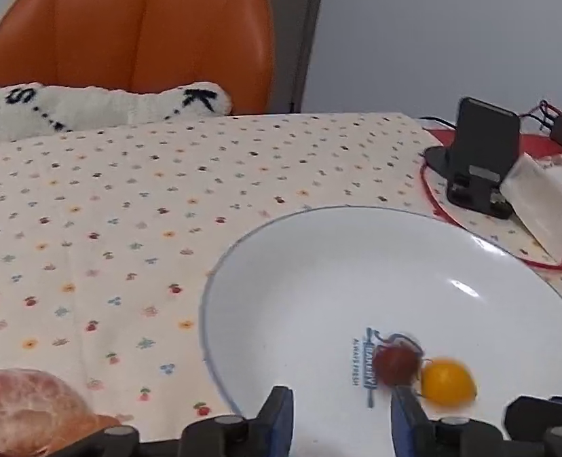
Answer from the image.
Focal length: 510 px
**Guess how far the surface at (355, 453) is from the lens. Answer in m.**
That's 0.208 m.

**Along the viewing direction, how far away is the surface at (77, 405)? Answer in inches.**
I'd estimate 8.2 in.

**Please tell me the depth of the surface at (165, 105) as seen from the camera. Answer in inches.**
Roughly 26.9 in.

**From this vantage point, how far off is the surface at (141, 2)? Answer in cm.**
I'd say 73.9 cm.

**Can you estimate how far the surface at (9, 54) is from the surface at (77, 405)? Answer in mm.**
Roughly 688 mm.

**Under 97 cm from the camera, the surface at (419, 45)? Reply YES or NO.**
NO

